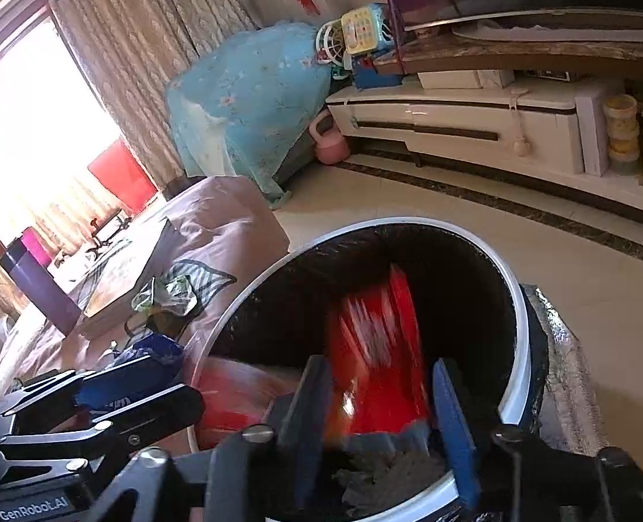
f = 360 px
* **closer: point (212, 25) or point (264, 477):** point (264, 477)
* **sensor-to-point (465, 24) distance:** 37.5 inches
* **estimated 3D distance, point (200, 13) to point (264, 477):** 107.0 inches
* **point (179, 305) depth from viewpoint:** 13.0 inches
* **point (359, 70) camera distance:** 53.1 inches
* **point (402, 208) depth:** 46.5 inches
* **camera range to point (200, 13):** 77.1 inches
* **dist point (465, 24) to point (402, 208):** 27.6 inches
